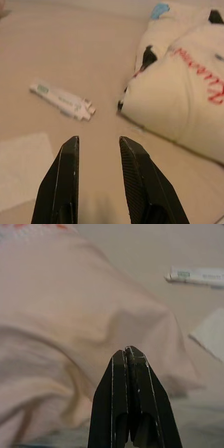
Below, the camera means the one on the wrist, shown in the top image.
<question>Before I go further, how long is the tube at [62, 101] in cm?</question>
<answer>14.5</answer>
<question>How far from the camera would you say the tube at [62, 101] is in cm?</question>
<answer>41.0</answer>
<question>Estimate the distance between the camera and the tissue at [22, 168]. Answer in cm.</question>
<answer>31.6</answer>
